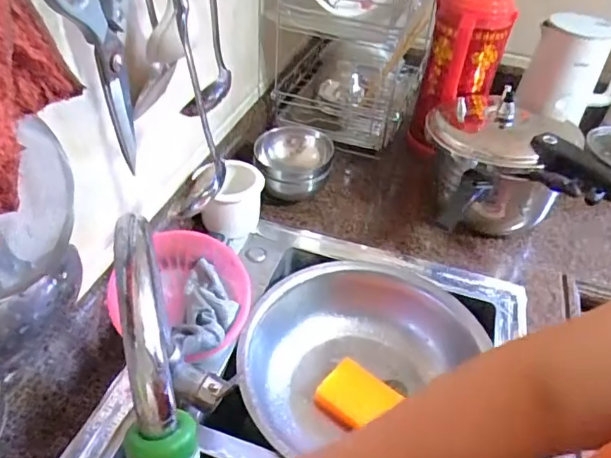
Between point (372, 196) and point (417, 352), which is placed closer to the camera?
point (417, 352)

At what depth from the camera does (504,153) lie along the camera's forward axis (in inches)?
29.61

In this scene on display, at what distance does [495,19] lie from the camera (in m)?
0.890

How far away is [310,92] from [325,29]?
0.190 m

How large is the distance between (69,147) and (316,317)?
1.442 feet

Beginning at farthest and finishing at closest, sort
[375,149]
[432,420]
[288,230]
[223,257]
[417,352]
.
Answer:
[375,149] > [288,230] > [417,352] > [223,257] > [432,420]

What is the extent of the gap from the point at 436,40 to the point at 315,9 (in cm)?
23.4

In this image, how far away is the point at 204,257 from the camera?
702mm

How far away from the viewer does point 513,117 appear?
0.814 metres

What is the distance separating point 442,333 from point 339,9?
0.578 metres

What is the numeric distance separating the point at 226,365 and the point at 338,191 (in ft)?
1.380

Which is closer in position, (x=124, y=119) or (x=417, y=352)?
(x=124, y=119)

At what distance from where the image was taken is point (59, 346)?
0.568m

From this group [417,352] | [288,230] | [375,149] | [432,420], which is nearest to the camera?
[432,420]

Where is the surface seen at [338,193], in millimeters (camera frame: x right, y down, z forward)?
(62, -66, 937)

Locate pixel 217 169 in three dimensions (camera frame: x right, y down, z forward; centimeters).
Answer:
(-9.5, -6.4, 54.2)

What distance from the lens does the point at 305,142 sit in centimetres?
90.9

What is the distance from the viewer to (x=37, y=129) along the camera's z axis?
364 millimetres

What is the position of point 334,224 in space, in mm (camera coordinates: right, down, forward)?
(50, -7, 879)

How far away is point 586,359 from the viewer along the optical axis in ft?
1.096

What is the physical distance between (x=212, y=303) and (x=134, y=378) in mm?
324

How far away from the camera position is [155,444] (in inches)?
11.53
